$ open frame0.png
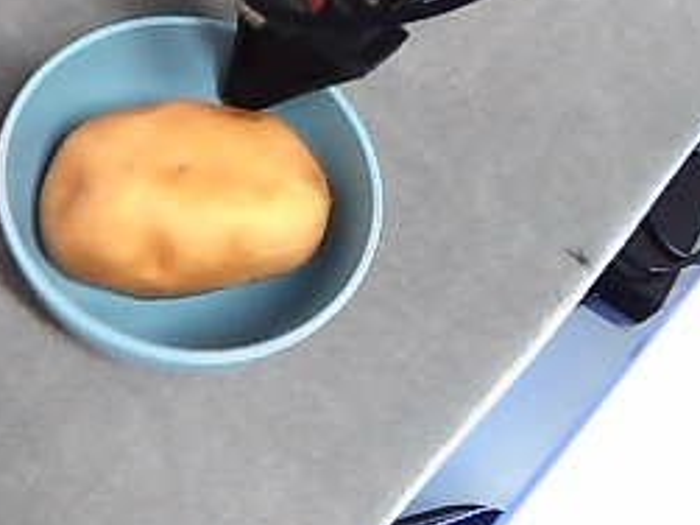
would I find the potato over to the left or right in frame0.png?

left

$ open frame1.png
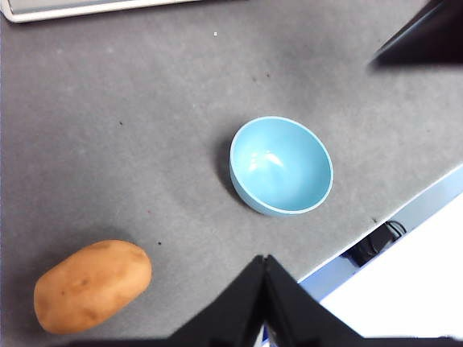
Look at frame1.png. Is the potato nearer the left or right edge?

left

